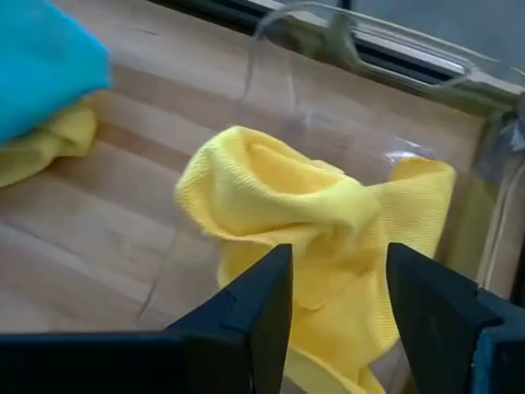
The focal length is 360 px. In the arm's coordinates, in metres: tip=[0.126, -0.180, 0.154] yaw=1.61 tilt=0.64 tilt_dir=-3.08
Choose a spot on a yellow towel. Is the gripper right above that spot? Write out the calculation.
Yellow towel: pixel (305, 234)
Spot straight below the gripper: (330, 282)
Gap right in the picture: about -0.014 m
Gap up in the picture: about 0.023 m
Picture right, in the arm's axes = (cos(yaw), sin(yaw)) = (cos(1.61), sin(1.61)) = (-0.039, 0.999)
Picture up, in the arm's axes = (-sin(yaw), cos(yaw)) = (-0.999, -0.039)
Move = gap right * picture right + gap up * picture up = -0.014 * (-0.039, 0.999) + 0.023 * (-0.999, -0.039) = (-0.022, -0.015) m
New position = tip + move = (0.126, -0.180) + (-0.022, -0.015) = (0.104, -0.195) m
Length of the move = sqrt((-0.022)^2 + (-0.015)^2) = 0.027 m
Lined up (within 0.02 m)? 0.027 >= 0.02, so no
